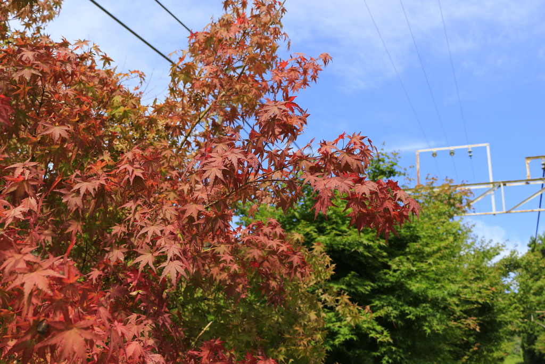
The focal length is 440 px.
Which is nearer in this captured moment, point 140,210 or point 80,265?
point 140,210

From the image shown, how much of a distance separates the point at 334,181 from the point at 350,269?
7.93 metres

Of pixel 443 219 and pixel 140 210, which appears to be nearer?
pixel 140 210

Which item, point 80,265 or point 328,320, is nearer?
point 80,265

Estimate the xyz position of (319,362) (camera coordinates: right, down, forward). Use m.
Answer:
(0.69, 2.67, 6.45)

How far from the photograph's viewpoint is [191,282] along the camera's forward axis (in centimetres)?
490

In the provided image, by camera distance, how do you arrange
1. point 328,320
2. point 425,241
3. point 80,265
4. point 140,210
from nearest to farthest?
point 140,210 → point 80,265 → point 328,320 → point 425,241

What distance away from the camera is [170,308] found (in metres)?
5.79

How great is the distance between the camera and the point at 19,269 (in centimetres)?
214

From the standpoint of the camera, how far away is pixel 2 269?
2.49 meters

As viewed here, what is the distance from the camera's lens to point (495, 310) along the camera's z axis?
761 inches

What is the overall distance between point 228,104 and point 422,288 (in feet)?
22.9

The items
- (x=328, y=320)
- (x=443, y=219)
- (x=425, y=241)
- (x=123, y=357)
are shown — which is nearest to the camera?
(x=123, y=357)

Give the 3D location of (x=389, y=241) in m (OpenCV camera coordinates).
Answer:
(3.09, 1.55, 11.49)

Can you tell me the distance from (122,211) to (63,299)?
2.97 meters

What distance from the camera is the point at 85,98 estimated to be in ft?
15.5

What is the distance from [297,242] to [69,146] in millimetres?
4109

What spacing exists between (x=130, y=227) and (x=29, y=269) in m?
2.18

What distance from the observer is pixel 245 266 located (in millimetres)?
4719

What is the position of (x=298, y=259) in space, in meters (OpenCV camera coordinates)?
(0.27, 0.81, 4.55)

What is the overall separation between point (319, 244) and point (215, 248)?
2.87 meters

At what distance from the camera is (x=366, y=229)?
10742 mm

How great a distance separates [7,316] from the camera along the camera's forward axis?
8.85 ft
